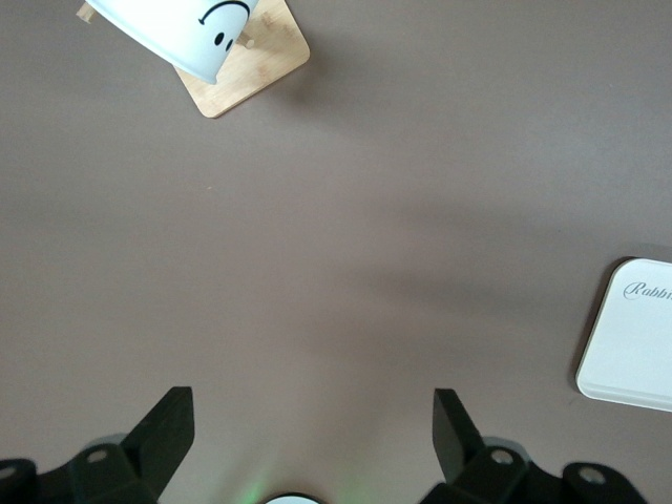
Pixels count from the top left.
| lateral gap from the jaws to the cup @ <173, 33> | left by 9 cm |
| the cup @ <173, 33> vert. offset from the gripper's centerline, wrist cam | up by 19 cm |
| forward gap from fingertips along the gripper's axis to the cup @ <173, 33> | 10 cm |
